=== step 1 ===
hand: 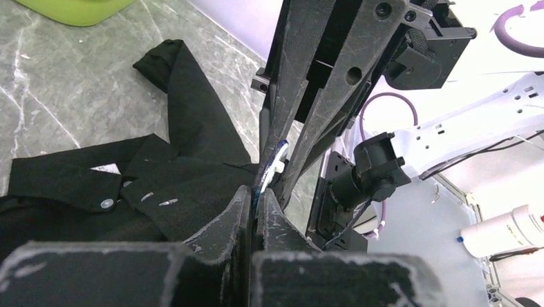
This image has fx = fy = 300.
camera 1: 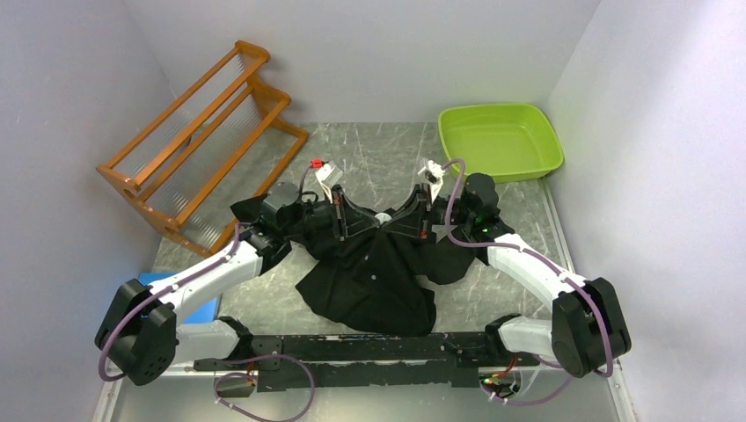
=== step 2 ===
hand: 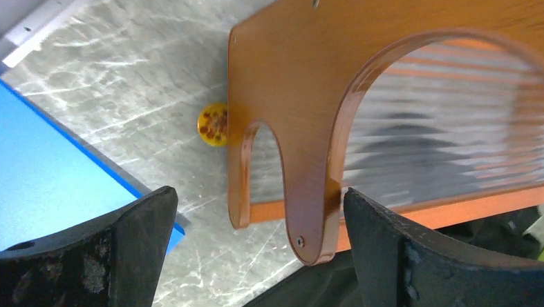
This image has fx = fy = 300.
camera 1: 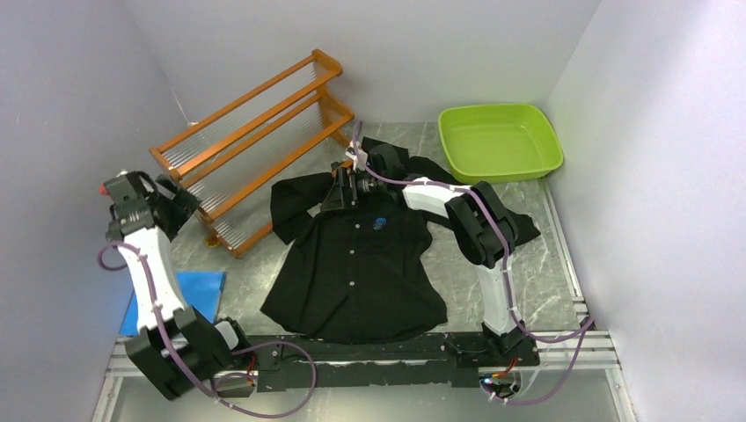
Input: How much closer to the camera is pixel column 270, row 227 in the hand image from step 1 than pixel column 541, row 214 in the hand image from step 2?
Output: 49.8 cm
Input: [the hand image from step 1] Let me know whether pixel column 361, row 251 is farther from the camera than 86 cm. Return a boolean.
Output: false
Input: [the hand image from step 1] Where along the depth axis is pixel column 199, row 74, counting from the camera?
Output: 48.2 cm
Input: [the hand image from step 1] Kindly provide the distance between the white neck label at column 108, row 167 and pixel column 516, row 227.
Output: 80.4 cm
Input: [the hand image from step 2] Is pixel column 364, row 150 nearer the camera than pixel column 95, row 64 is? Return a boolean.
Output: false
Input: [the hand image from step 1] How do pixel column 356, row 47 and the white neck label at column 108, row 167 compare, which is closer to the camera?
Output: pixel column 356, row 47
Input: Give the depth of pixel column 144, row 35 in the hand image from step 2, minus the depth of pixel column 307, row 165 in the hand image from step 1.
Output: 8.6 cm
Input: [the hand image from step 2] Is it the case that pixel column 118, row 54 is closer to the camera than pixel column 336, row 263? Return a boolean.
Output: true
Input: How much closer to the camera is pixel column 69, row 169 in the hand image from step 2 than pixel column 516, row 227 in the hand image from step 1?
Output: 40.3 cm
